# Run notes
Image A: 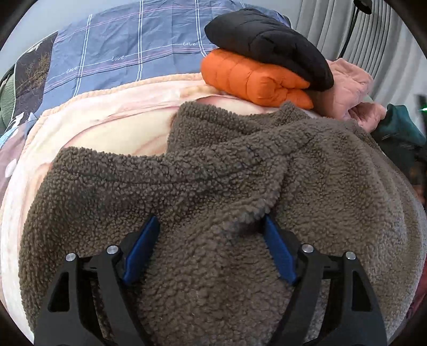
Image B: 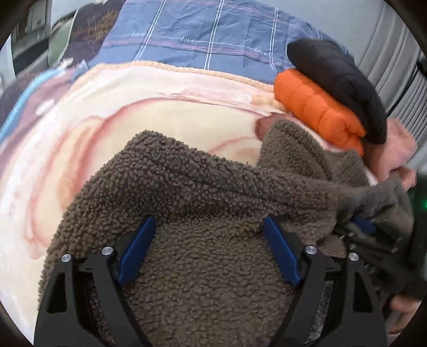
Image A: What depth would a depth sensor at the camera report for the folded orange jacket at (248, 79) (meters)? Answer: 0.279
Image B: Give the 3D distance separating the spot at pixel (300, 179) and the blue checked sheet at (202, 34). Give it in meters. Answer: 0.833
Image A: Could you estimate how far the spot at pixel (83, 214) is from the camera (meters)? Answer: 0.085
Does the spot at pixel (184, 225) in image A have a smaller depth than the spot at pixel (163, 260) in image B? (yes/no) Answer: No
